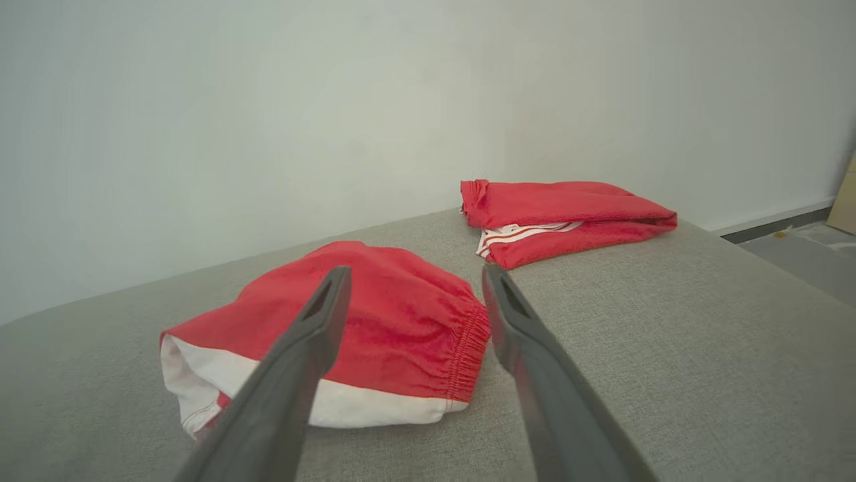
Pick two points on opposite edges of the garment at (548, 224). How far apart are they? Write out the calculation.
Real size ≈ 21.2 cm
Opposite edges: (468, 223), (674, 227)
Apparent size = sqrt((674 - 468)^2 + (227 - 223)^2) = 206 px
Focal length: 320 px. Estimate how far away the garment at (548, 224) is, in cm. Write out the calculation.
Distance = focal length * real size / apparent size = 320 * 21.2 / 206 = 32.9 cm
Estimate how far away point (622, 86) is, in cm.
59.0
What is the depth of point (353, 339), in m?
0.202
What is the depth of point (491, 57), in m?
0.546
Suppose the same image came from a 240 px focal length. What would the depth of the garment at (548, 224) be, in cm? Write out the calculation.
Distance = focal length * real size / apparent size = 240 * 21.2 / 206 = 24.7 cm
